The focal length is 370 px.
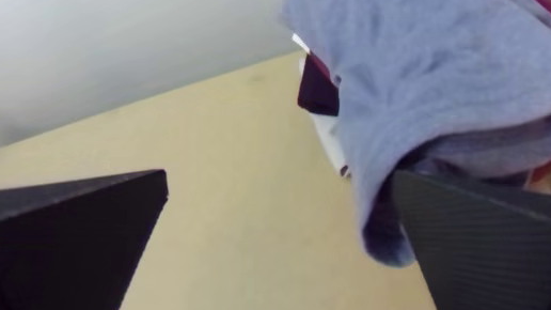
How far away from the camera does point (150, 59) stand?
71.9 cm

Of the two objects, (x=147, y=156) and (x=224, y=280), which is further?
(x=147, y=156)

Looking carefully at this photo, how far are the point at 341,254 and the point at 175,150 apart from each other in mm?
293

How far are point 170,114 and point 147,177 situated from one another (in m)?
0.512

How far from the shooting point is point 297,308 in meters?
0.333

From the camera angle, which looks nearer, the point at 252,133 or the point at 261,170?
the point at 261,170

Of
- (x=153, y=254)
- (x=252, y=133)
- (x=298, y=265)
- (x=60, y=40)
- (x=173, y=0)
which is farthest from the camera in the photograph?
(x=60, y=40)

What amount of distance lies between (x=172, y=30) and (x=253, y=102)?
271mm

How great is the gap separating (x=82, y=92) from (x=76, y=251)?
2.804 feet

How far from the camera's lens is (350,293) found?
324mm

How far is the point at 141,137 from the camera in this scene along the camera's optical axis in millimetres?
574

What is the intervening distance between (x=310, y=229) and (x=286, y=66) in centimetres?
27.5

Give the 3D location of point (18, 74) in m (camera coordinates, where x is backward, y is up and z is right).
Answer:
(-0.749, 0.171, -0.654)

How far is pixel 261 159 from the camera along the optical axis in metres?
0.460

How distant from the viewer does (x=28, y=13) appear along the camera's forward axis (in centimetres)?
61.6

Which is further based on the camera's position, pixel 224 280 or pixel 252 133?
pixel 252 133

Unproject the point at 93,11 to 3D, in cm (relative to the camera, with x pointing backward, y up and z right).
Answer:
(-62.5, 27.1, -36.7)

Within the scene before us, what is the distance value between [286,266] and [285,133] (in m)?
0.180

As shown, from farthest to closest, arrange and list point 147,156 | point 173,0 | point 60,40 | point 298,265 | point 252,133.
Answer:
1. point 60,40
2. point 173,0
3. point 147,156
4. point 252,133
5. point 298,265

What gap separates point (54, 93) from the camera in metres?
0.794

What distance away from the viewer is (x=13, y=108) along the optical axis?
84.2 cm

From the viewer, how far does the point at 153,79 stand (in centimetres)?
76.2

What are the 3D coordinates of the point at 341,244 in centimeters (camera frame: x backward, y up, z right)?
(-35.7, -9.1, 6.4)
